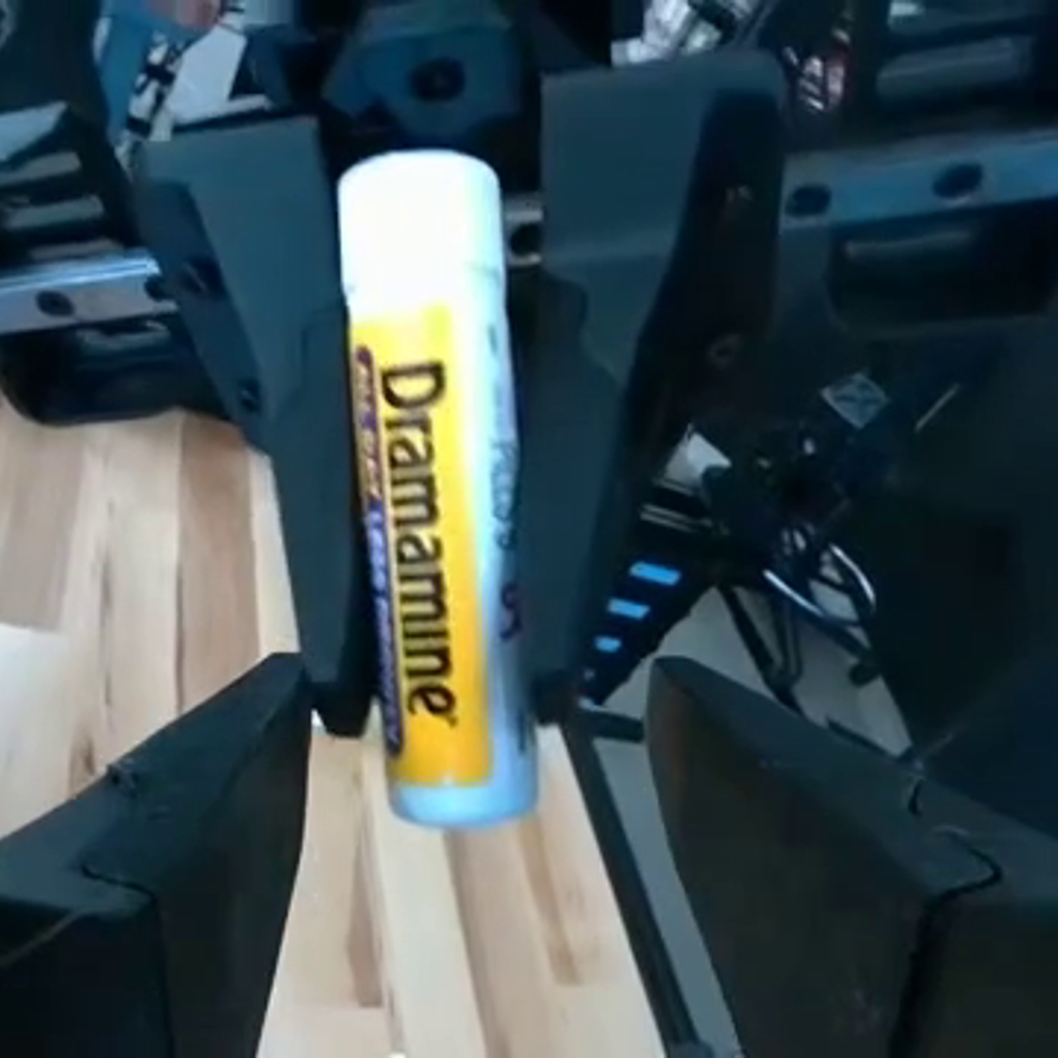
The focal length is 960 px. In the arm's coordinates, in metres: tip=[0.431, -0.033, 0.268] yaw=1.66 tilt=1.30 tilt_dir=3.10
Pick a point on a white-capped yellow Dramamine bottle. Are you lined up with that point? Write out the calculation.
White-capped yellow Dramamine bottle: at (427, 483)
Spot straight below the gripper: (499, 703)
Offset right in the picture ~ -0.017 m
Offset up in the picture ~ 0.013 m
Picture right, in the arm's axes = (cos(yaw), sin(yaw)) = (cos(1.66), sin(1.66)) = (-0.089, 0.996)
Picture up, in the arm's axes = (-sin(yaw), cos(yaw)) = (-0.996, -0.089)
Move = offset right * picture right + offset up * picture up = -0.017 * (-0.089, 0.996) + 0.013 * (-0.996, -0.089) = (-0.011, -0.018) m
Target = tip + move = (0.431, -0.033) + (-0.011, -0.018) = (0.420, -0.051) m
Length of the move = sqrt((-0.011)**2 + (-0.018)**2) = 0.021 m
Lined up (within 0.02 m)? 0.021 >= 0.02, so no
